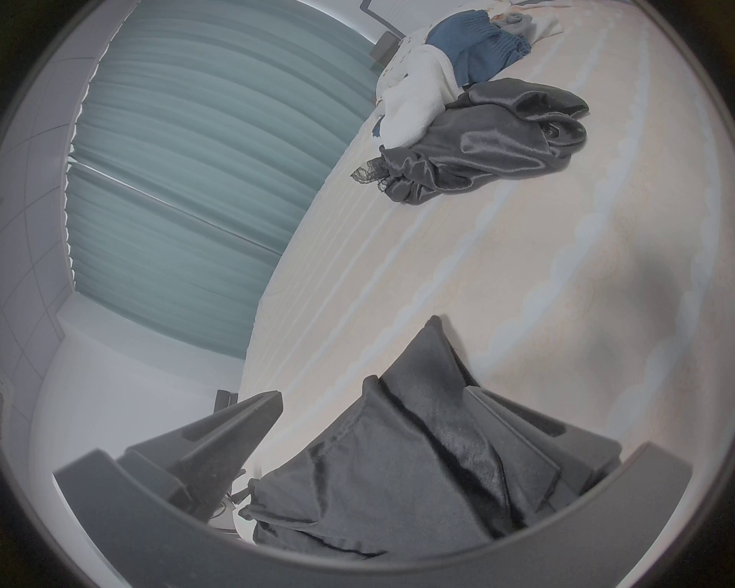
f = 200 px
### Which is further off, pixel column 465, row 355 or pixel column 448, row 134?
Pixel column 448, row 134

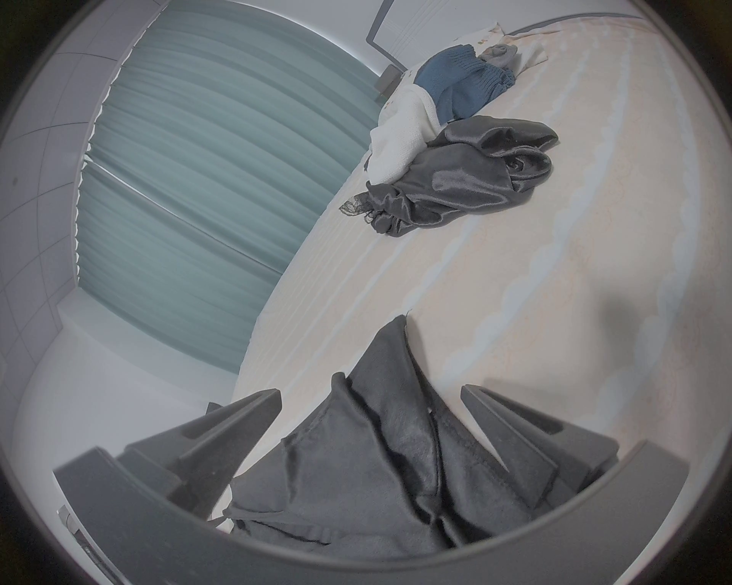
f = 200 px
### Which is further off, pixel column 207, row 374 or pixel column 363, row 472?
Pixel column 207, row 374

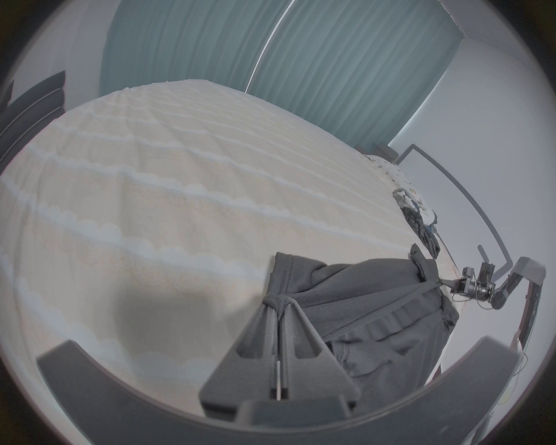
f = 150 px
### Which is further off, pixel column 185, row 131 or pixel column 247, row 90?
Pixel column 247, row 90

